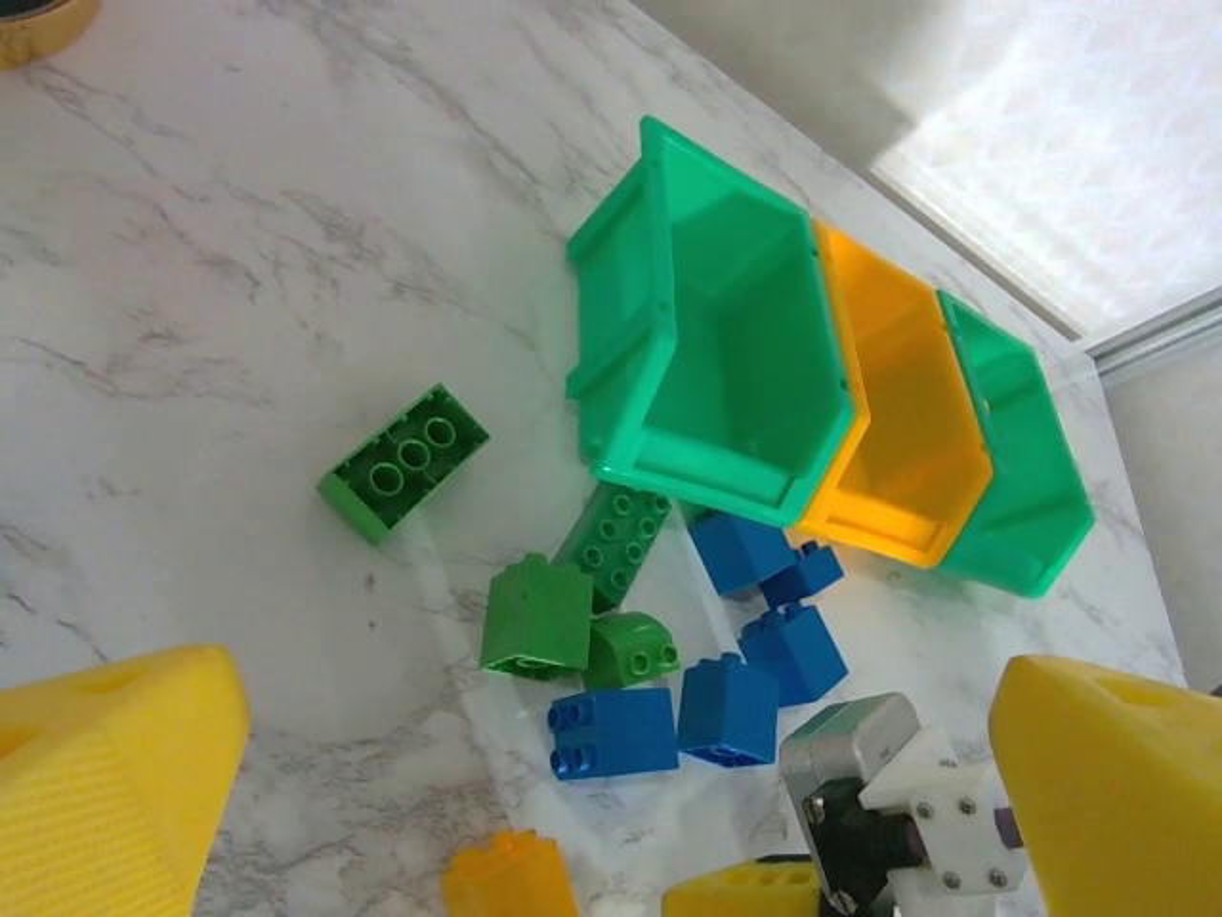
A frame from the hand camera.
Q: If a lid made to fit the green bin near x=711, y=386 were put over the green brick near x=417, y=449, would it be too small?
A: no
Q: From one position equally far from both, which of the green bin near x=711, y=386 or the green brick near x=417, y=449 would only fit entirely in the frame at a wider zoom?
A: the green bin
